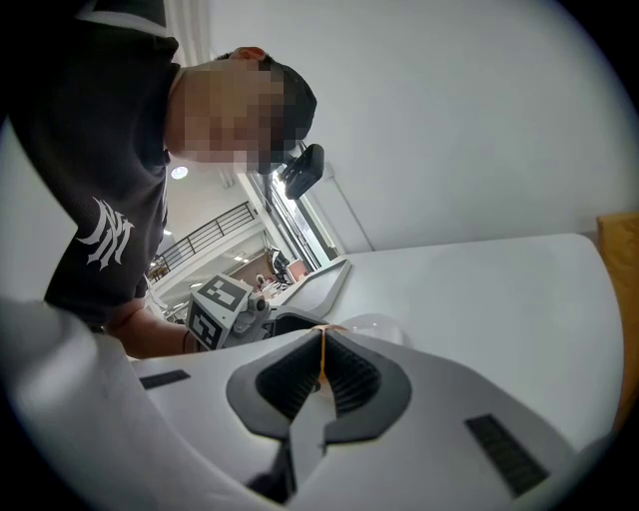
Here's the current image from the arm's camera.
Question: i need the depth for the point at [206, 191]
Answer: 439 centimeters.

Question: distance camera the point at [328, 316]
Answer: 36 centimeters.

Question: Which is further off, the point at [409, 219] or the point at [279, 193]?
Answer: The point at [279, 193].

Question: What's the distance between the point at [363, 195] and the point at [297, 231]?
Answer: 235 centimeters.

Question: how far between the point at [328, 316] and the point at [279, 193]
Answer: 276 centimeters.

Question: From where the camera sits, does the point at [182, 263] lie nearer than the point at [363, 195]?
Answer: Nope.

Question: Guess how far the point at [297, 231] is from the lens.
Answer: 292 centimeters.

